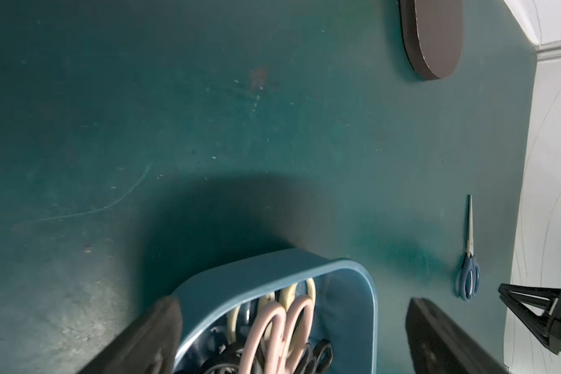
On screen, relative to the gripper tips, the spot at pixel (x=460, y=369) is lower.
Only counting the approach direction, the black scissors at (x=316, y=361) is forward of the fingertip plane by 6.4 cm.
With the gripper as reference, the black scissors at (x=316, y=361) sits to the right.
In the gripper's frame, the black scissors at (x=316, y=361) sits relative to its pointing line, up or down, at 14.3 cm down.
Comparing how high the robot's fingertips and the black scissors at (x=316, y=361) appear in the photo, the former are higher.
